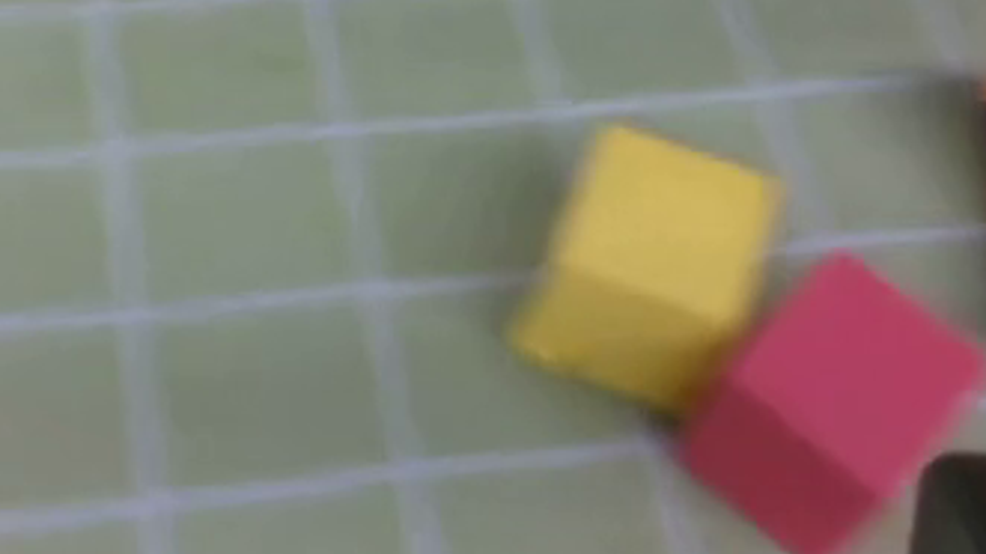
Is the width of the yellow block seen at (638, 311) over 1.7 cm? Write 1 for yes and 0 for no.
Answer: 1
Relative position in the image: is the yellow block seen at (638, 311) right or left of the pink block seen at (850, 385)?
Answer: left
